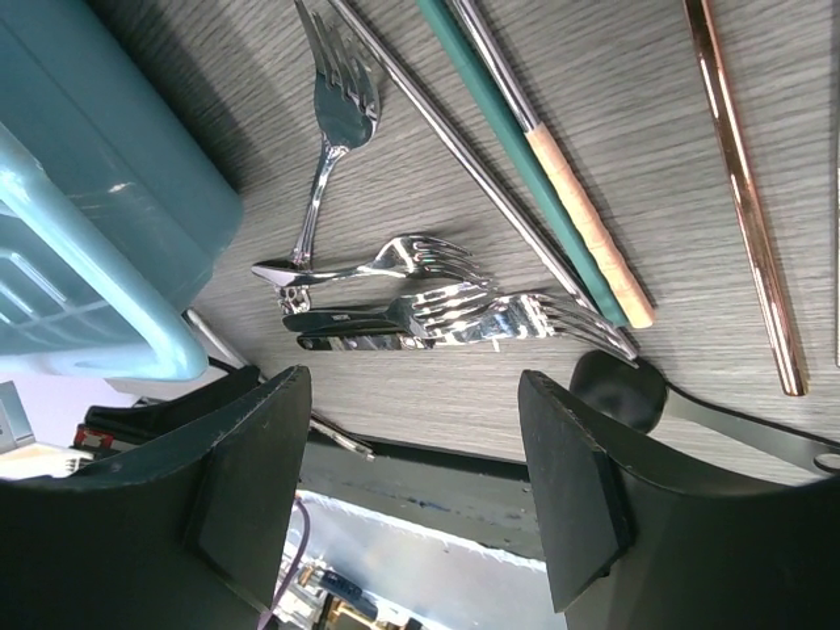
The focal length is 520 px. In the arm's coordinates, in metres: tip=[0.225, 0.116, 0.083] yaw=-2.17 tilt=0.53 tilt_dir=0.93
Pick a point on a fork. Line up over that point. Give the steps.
Fork: at (345, 99)
Spot straight below the gripper: (512, 239)
Error right in the picture ≈ -0.066 m
Error up in the picture ≈ 0.038 m
Picture right, in the arm's axes = (cos(yaw), sin(yaw)) = (cos(-2.17), sin(-2.17)) = (-0.564, -0.826)
Picture up, in the arm's axes = (-sin(yaw), cos(yaw)) = (0.826, -0.564)
Move = error right × picture right + error up × picture up = -0.066 × (-0.564, -0.826) + 0.038 × (0.826, -0.564) = (0.069, 0.033) m
New position = tip + move = (0.225, 0.116) + (0.069, 0.033) = (0.294, 0.149) m
Distance to move = √(0.069² + 0.033²) = 0.076 m
Already lined up (within 0.02 m)? 0.076 ≥ 0.02, so no
